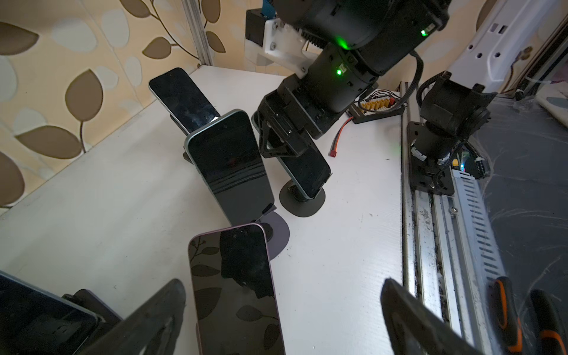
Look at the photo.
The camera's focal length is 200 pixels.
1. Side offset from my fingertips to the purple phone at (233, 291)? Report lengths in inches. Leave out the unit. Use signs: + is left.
+1.7
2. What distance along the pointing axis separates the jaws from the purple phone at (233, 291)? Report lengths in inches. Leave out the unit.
2.0
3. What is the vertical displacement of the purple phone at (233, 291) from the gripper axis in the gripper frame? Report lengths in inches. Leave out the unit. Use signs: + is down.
+3.0
